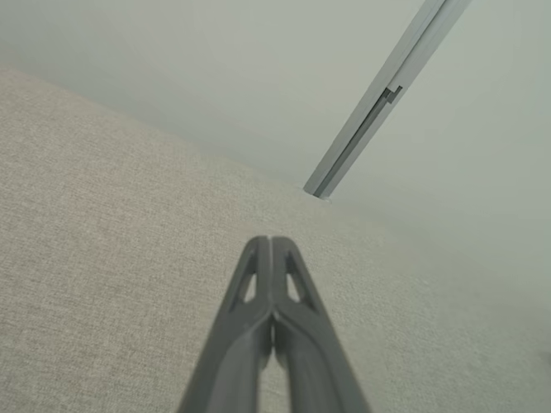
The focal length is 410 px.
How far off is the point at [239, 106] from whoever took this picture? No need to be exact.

approx. 74 cm

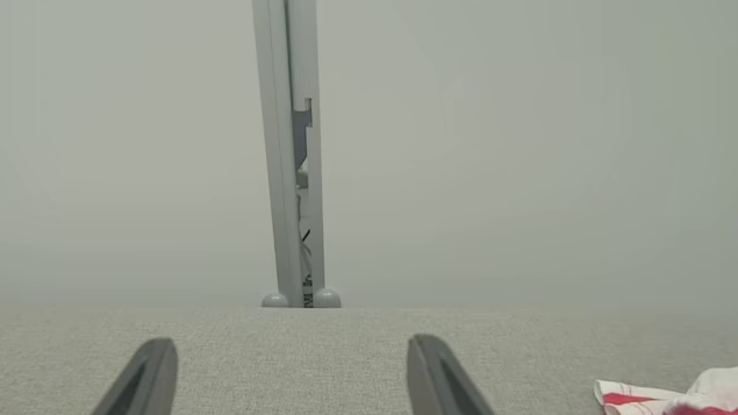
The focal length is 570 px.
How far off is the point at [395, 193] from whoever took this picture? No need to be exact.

approx. 78 cm

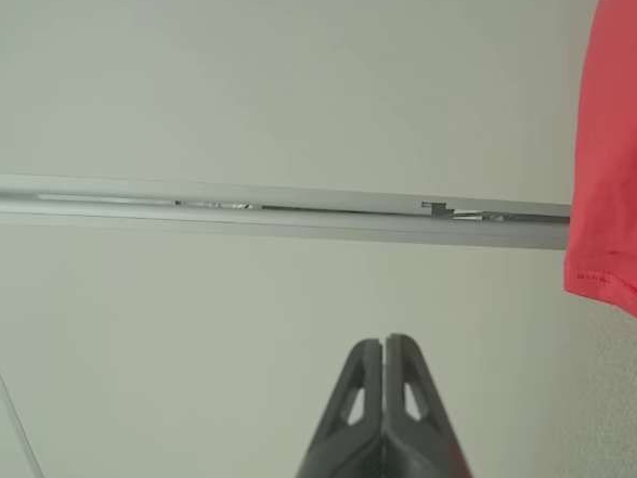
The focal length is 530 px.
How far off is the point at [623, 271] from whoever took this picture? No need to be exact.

approx. 21 cm

